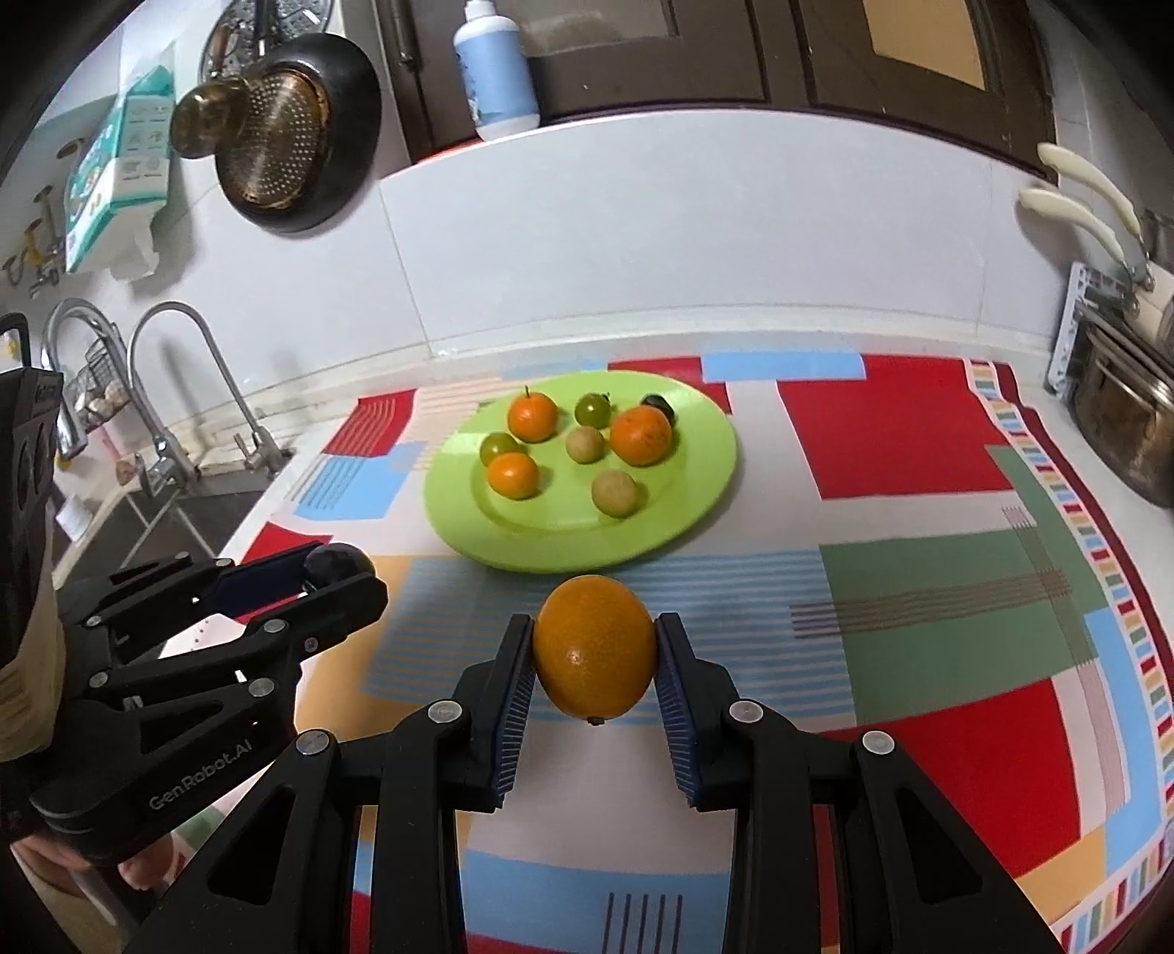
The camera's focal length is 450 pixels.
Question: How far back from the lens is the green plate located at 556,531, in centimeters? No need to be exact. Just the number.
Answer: 27

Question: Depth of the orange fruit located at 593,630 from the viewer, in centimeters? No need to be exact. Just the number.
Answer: 10

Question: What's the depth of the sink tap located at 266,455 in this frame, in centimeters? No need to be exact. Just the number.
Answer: 43

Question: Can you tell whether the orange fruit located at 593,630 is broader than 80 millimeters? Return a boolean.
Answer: false

